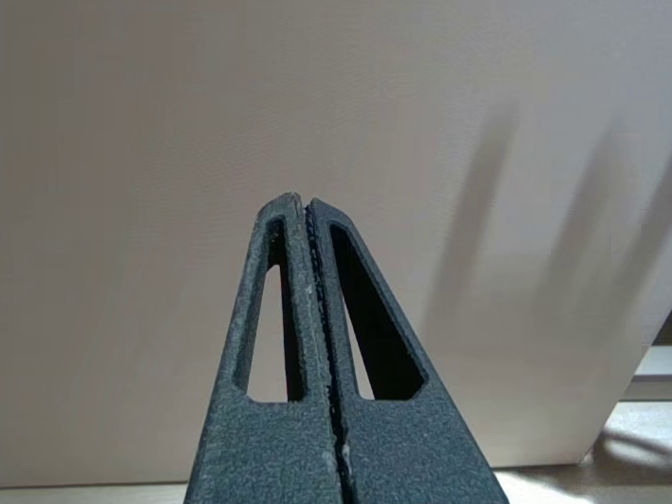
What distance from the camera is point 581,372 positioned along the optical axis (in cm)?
74.2

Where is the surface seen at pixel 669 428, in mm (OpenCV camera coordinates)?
(462, 248, 947)

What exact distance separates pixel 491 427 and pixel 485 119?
446mm

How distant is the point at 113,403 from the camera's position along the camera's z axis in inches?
27.34

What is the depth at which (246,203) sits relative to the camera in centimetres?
52.3

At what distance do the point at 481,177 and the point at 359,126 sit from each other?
0.391ft

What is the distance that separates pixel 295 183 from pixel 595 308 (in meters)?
0.350

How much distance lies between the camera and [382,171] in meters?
0.519

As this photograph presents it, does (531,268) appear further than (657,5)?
Yes

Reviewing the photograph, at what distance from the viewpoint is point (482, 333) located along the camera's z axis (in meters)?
0.675

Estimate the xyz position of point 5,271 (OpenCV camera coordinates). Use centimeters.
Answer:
(-31.2, 1.9, 54.2)

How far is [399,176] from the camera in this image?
524 mm

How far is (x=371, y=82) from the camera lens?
0.463 metres

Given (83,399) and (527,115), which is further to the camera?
(83,399)

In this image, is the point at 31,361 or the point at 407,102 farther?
the point at 31,361

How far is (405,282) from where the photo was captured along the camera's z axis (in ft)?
1.997

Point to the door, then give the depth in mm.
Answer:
[19,128], 447 mm

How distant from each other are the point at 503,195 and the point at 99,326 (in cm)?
40.5
